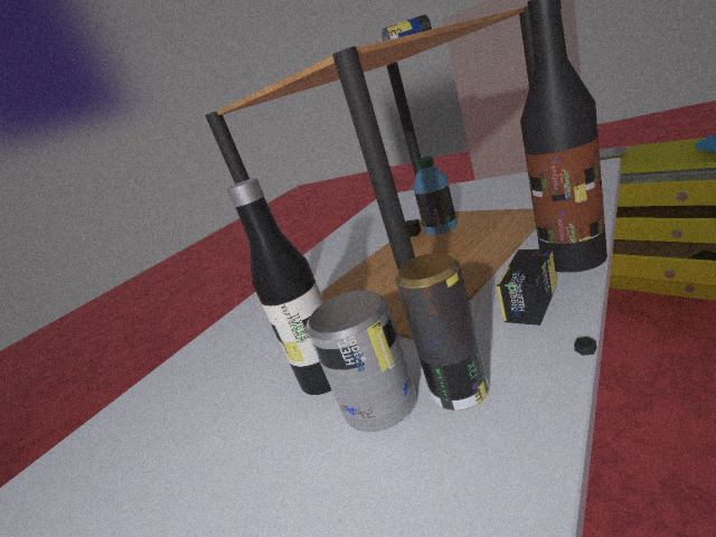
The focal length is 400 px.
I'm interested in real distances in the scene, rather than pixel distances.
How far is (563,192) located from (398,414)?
30.6 cm

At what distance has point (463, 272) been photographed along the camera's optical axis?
1.864 ft

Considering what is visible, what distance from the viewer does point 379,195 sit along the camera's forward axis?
14.85 inches

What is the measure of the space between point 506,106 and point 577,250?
1.234 m

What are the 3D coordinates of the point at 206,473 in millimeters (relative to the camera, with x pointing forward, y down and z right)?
(381, 194, -144)

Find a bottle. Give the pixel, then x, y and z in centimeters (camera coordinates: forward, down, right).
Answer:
(562, 150), at (43.4, -12.7, 22.0)

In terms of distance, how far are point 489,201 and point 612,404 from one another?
32.15 inches

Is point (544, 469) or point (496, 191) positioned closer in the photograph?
point (544, 469)

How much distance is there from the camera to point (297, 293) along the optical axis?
1.279 feet

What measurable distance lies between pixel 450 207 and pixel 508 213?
10.3 centimetres

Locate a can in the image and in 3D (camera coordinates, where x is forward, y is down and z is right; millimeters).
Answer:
(363, 359), at (327, 74, 4)

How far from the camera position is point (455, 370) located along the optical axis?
1.087ft

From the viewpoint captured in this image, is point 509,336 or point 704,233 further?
point 704,233

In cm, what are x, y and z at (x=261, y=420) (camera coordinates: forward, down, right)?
(42.6, 16.1, -10.3)

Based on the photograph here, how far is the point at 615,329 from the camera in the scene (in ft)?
4.788

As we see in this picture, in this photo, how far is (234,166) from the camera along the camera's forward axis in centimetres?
53.2

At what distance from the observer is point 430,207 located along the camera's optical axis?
0.709m

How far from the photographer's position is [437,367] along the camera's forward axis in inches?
13.15

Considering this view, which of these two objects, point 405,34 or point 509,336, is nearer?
point 509,336
